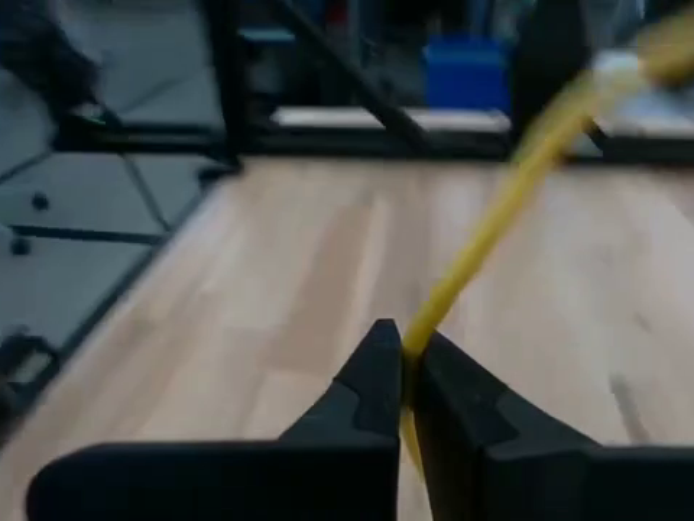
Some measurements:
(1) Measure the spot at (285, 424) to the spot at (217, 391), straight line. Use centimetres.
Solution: Straight line: 5.4 cm.
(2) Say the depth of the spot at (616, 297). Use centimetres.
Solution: 36.0 cm or so.
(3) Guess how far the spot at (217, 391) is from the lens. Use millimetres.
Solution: I'd estimate 304 mm.
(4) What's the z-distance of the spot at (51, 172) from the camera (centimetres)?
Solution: Estimated at 251.3 cm.
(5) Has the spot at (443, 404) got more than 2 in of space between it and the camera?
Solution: Yes
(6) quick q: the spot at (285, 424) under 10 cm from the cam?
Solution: No
